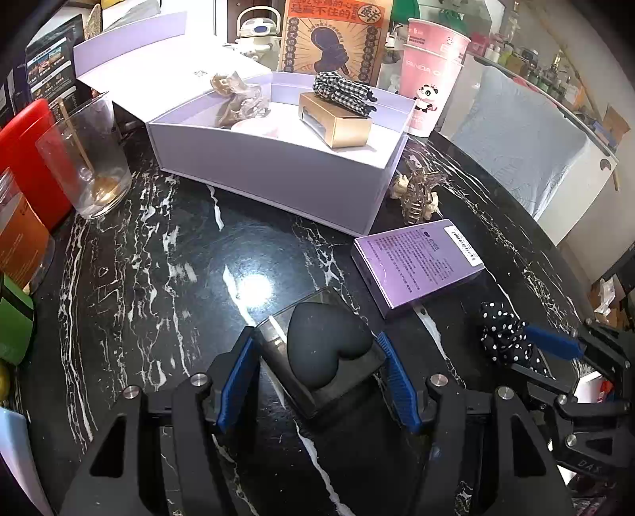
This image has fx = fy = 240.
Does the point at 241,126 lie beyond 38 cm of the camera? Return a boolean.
False
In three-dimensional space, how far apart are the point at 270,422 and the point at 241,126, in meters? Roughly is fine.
0.26
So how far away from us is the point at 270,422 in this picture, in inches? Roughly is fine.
4
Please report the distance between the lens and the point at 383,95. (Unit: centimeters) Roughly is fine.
25
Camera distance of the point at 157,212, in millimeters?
173
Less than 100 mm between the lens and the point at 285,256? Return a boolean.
False
